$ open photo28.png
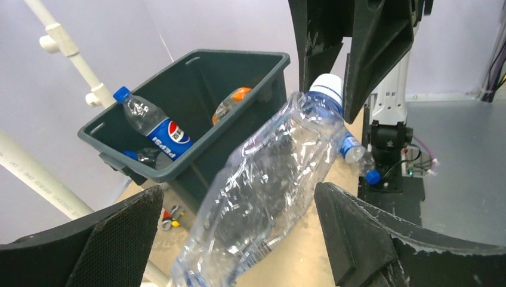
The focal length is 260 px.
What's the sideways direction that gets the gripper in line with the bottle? left
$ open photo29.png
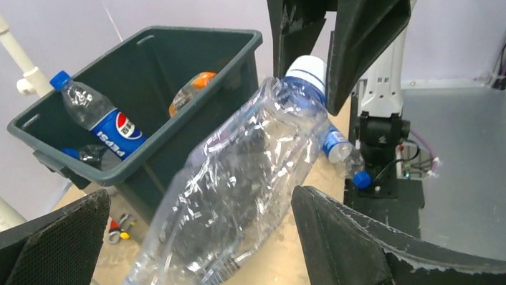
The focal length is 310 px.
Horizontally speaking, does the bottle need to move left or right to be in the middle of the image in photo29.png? right
